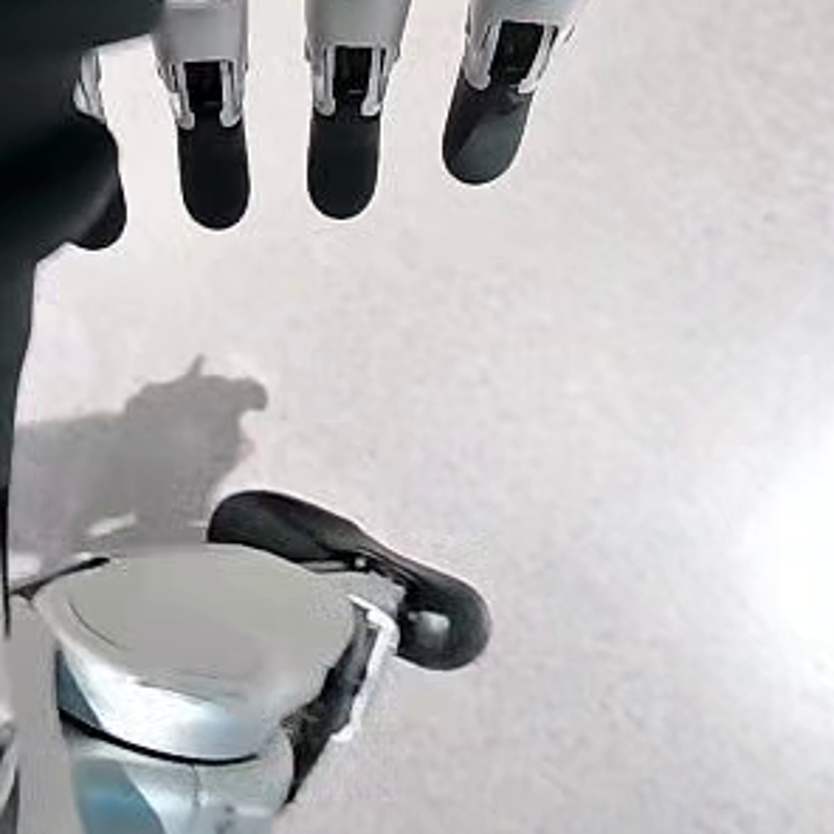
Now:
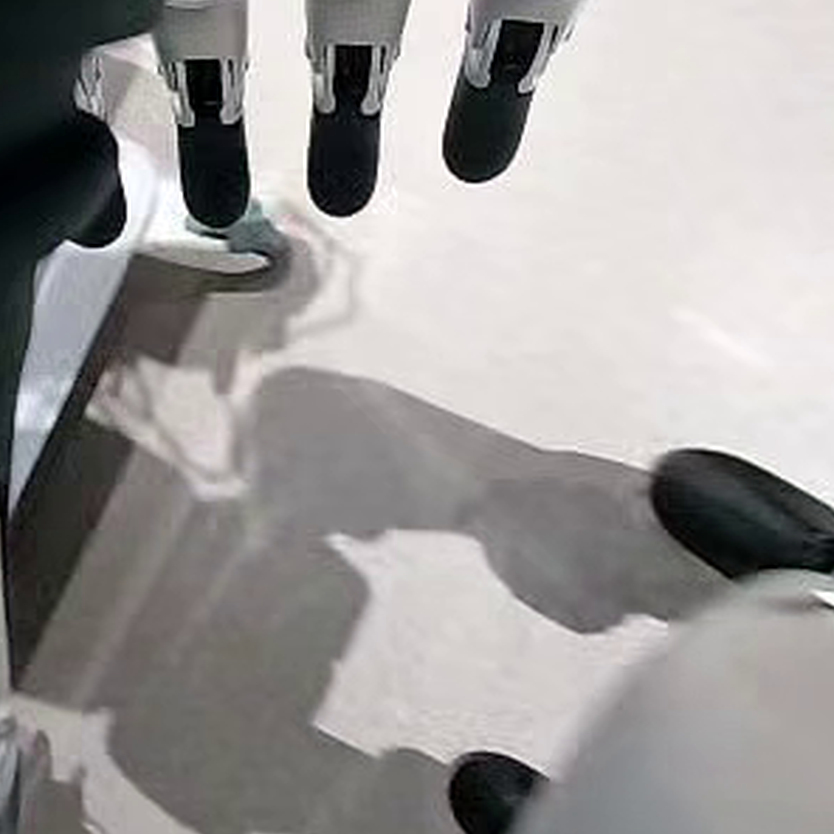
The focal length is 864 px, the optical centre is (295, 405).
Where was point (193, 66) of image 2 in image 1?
on the gripper
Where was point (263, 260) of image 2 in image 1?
out of view
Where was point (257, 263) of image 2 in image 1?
out of view
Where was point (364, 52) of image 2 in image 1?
on the gripper
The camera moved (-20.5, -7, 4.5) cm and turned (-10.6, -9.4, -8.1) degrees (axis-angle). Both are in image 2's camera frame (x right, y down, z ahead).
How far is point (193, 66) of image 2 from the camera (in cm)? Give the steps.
Match in image 1: it moves with the camera, so can't triangulate
Estimated depth ≈ 13.8 cm
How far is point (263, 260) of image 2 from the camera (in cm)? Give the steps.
Match in image 1: out of view, so can't triangulate
Estimated depth ≈ 75.9 cm
